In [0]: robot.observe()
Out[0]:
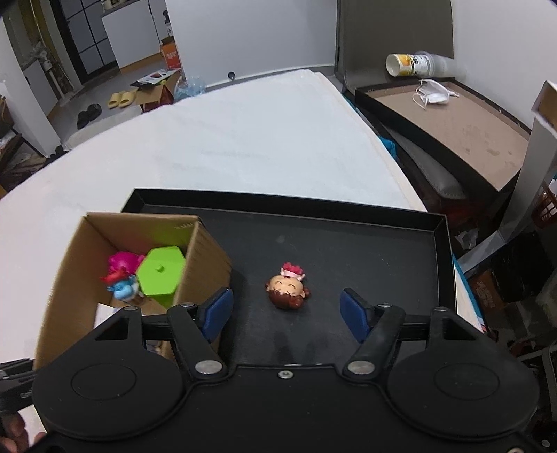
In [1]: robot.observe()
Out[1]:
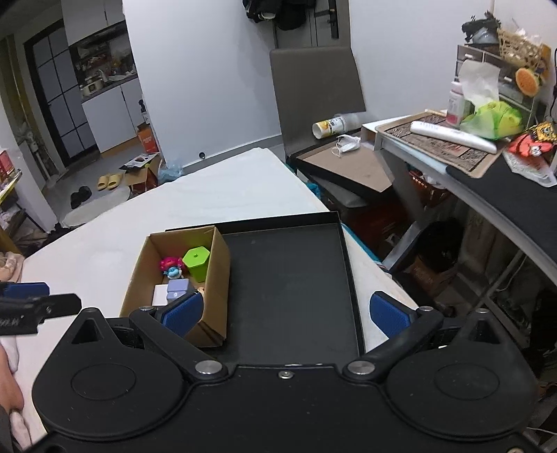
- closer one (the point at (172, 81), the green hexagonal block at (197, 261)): the green hexagonal block at (197, 261)
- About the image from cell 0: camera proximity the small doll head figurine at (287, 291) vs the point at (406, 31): the small doll head figurine at (287, 291)
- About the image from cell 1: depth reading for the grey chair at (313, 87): 84 centimeters
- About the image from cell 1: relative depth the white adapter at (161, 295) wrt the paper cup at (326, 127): -43 centimeters
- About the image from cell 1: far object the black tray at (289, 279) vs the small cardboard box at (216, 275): the black tray
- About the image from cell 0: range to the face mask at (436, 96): 46 centimeters
